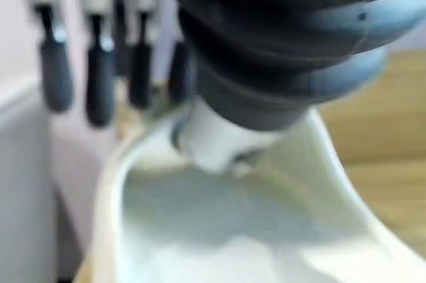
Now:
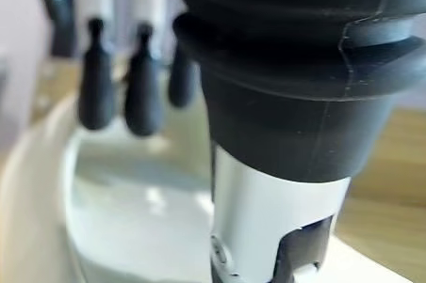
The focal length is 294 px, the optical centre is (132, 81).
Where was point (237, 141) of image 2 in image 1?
on the gripper
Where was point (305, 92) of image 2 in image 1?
on the gripper
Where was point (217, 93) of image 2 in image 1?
on the gripper
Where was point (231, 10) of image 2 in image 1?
on the gripper
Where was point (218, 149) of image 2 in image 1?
on the gripper
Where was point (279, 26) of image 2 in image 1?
on the gripper
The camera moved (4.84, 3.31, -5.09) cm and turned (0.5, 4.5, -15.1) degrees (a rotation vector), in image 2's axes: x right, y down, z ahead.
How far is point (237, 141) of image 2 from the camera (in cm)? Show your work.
Same point in image 1: it moves with the camera, so can't triangulate
Depth ≈ 9.2 cm
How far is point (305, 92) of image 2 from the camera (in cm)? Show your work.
Same point in image 1: it moves with the camera, so can't triangulate
Depth ≈ 6.5 cm
